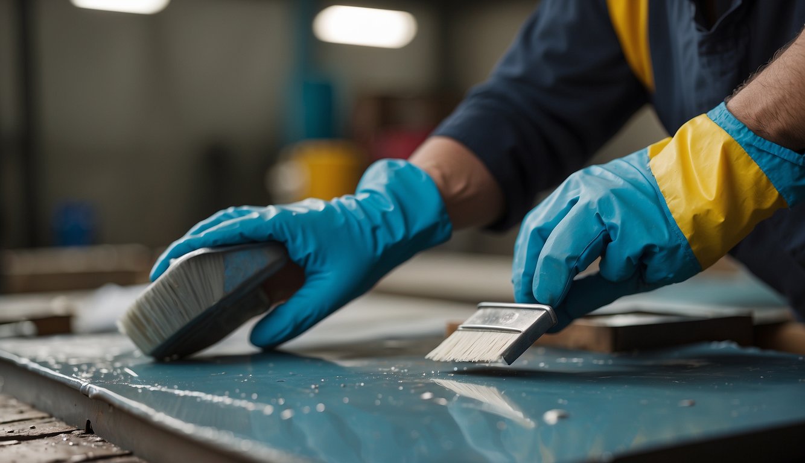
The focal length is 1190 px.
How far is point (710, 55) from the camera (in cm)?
95.5
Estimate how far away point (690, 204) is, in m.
0.824
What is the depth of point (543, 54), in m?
1.120
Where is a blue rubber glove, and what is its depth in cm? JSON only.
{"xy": [332, 242], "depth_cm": 96.6}
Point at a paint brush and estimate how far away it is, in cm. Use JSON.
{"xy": [207, 298], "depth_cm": 89.3}
